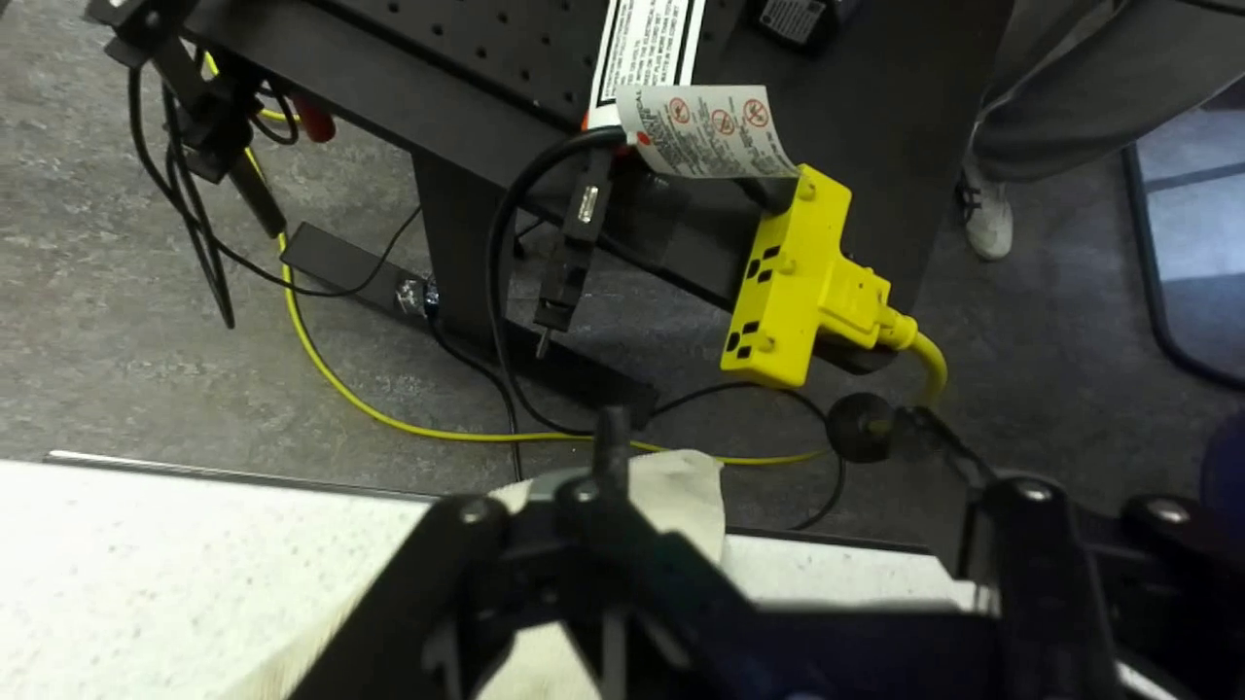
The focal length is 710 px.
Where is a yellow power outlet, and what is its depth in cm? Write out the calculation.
Position in the image: (793, 283)
Edges: (747, 263), (887, 304)
Size in pixels = √((887 − 747)² + (304 − 263)²) = 146 px
Real size ≈ 7.8 cm
Distance from the camera = focal length × real size ÷ size in pixels = 710 × 7.8 ÷ 146 = 37.9 cm
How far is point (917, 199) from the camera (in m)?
0.422
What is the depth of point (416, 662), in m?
0.084
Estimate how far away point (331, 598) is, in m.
0.250
